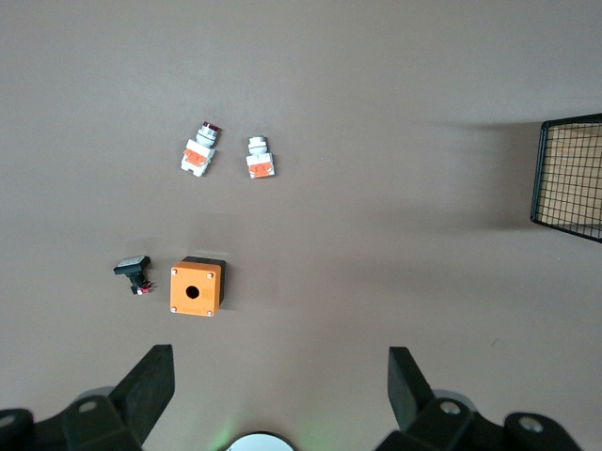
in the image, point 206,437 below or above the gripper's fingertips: below
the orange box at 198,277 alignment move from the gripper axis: 6 in left, 2 in down
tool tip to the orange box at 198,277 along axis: 16 in
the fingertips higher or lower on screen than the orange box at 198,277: lower
